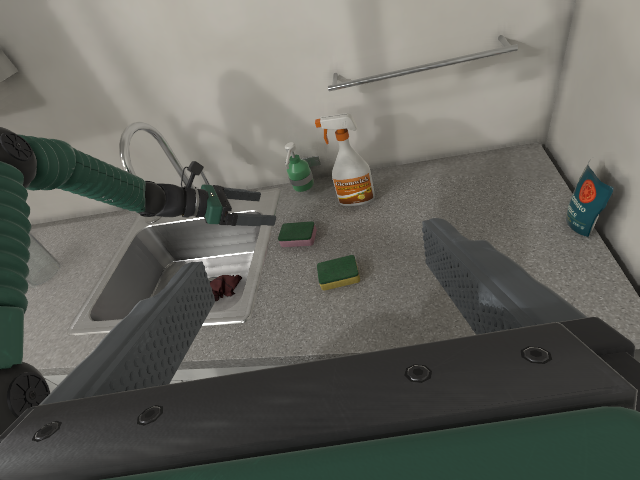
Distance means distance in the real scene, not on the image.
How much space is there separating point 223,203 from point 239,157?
1.274ft

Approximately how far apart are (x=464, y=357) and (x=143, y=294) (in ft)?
4.30

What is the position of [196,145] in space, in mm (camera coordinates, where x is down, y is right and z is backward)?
(-295, -386, -1138)

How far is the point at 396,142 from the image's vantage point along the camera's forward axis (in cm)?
108.0

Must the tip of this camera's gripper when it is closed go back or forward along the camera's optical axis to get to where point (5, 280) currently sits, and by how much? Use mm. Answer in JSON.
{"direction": "forward", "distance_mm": 198}

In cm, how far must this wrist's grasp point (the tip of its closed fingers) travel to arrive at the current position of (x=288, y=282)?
73.4

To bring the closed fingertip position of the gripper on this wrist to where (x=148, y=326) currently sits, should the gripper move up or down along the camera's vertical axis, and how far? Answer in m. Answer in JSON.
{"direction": "down", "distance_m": 0.019}

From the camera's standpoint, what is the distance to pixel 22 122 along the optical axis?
1123 mm

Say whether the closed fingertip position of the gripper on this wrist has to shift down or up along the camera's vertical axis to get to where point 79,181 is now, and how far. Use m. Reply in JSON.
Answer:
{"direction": "up", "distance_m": 0.106}

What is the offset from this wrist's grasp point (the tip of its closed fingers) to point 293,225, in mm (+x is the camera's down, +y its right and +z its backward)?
(-52, -71, -822)

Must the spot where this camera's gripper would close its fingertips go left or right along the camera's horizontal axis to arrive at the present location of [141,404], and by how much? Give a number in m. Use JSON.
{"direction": "left", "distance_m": 0.033}

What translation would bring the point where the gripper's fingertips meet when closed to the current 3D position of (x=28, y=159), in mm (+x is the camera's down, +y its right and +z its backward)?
(-115, -374, -285)

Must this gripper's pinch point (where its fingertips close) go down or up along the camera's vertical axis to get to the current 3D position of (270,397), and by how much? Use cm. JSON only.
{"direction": "down", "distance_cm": 1.7}

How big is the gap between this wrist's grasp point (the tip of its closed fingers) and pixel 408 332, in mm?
607

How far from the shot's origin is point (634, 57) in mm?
637

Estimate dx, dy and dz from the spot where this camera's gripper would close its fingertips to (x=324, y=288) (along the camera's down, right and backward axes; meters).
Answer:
(0.102, 0.013, -0.670)

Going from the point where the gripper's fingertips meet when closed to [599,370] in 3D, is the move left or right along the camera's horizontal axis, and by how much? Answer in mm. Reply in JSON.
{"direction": "right", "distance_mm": 47}

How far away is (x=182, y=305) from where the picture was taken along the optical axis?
15.3 centimetres

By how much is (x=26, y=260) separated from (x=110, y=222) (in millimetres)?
983

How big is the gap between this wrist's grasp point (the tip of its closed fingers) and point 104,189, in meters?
0.59
